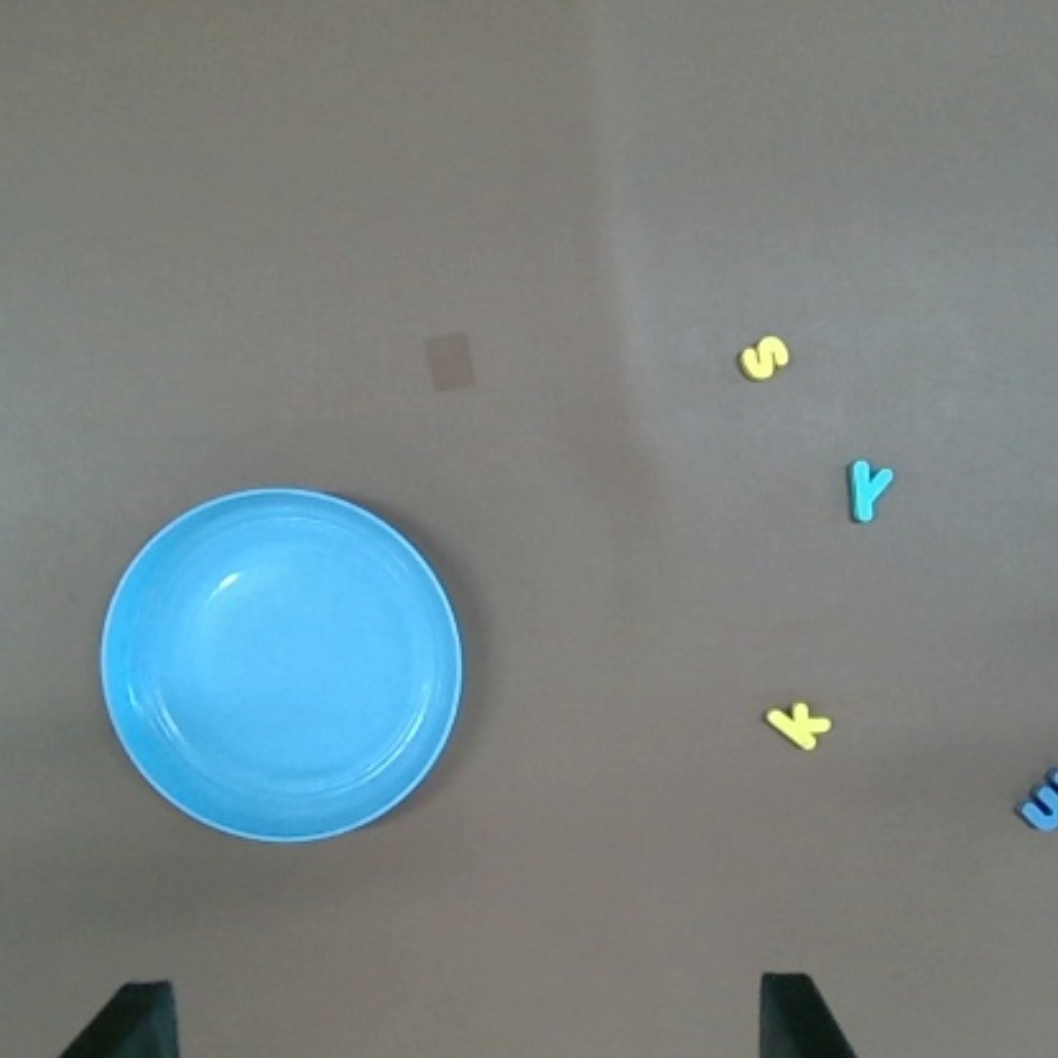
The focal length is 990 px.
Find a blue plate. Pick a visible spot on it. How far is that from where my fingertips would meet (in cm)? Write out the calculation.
Where the fingertips would meet: at (473, 996), depth ≈ 16.4 cm
Blue plate: at (281, 636), depth ≈ 56.5 cm
Forward = object depth − fingertip depth = 56.5 − 16.4 = 40.1 cm
Right of the fingertips ≈ -13.5 cm
Down from the fingertips ≈ -5.5 cm
Distance = √(forward² + right² + down²) = √(40.1² + (-13.5)² + (-5.5)²) = 42.7 cm
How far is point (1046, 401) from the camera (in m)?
0.569
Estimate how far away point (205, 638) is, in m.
0.563
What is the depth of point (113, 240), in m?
0.544
